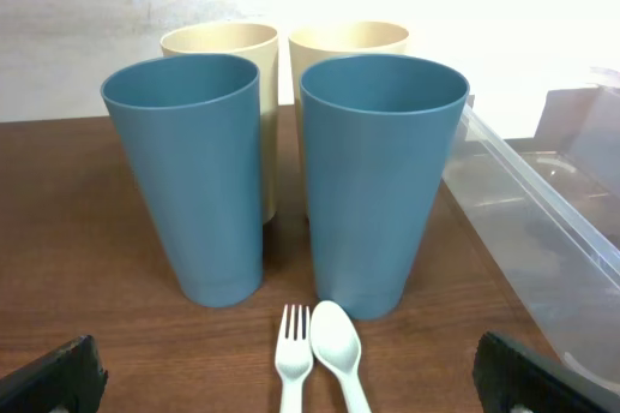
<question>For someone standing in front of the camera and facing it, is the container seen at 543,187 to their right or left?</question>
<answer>left</answer>
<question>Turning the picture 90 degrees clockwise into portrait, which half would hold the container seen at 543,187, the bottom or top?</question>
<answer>bottom</answer>
